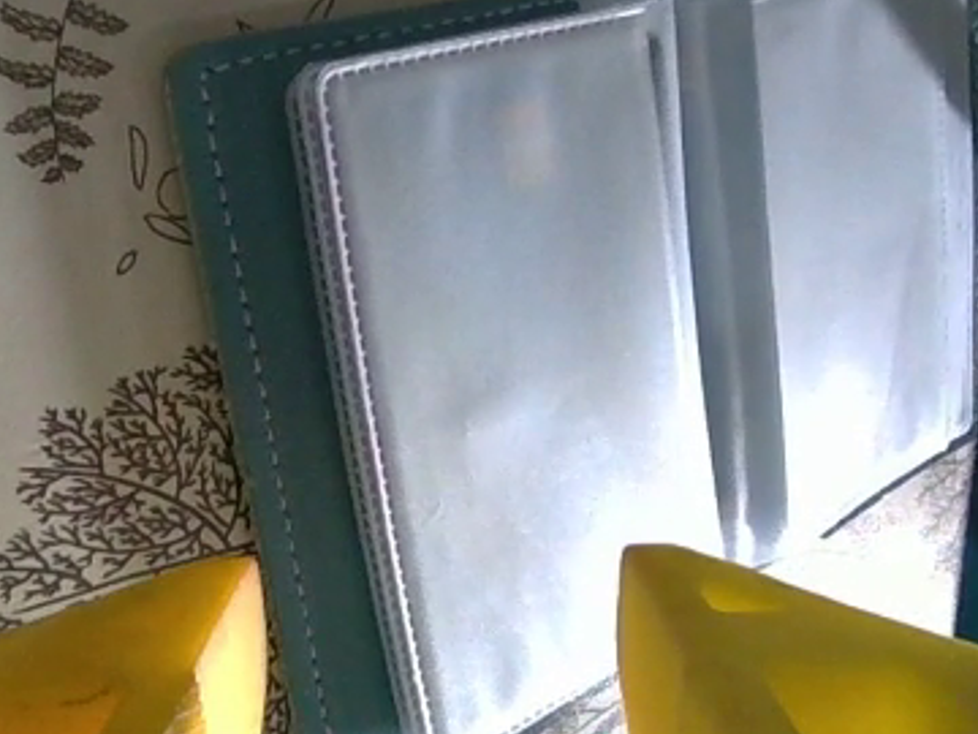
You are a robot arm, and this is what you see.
Moving straight along its axis, the tool tip reaches the level of the card holder seen at (604, 352) after 5 centimeters.
The left-right offset of the card holder seen at (604, 352) with respect to the end effector is 2 centimeters right.
